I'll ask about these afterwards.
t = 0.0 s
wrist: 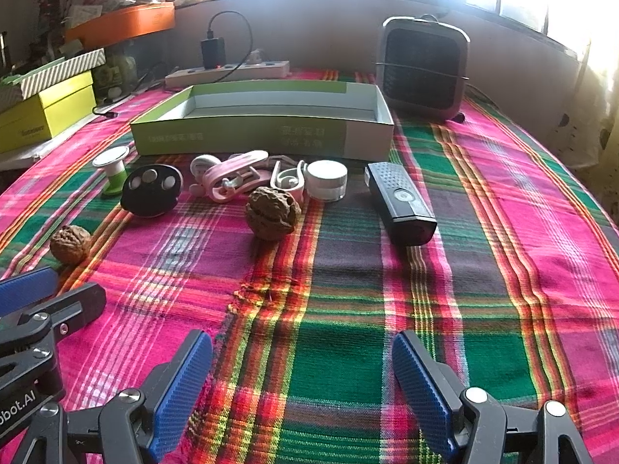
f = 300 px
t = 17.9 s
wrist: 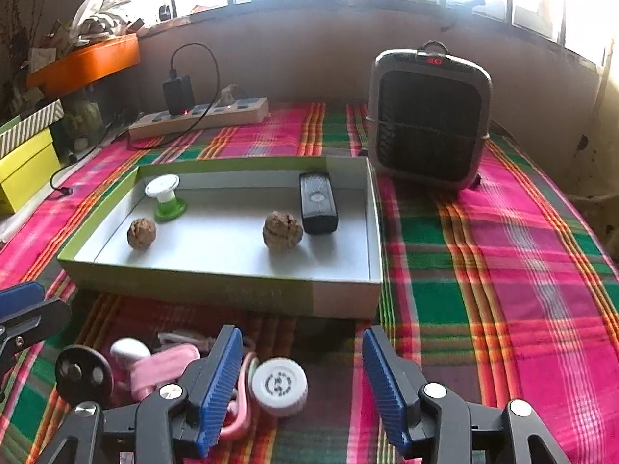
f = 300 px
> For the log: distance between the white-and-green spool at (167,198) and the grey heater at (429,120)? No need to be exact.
Around 248 mm
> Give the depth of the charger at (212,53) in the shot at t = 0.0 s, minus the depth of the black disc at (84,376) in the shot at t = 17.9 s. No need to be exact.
354 mm
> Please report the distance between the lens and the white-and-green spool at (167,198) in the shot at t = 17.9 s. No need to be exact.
Around 256 mm
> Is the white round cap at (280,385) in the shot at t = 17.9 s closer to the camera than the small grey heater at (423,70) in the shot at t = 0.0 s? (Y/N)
Y
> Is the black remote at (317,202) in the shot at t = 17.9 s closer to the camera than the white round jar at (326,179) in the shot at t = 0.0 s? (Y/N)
N
